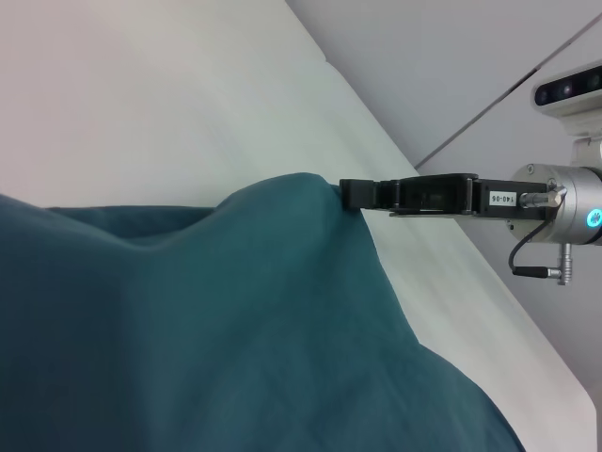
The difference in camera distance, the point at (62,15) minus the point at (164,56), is -7 centimeters.
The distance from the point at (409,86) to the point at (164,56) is 49 centimeters.
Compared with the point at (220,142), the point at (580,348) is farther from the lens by 36 centimeters.
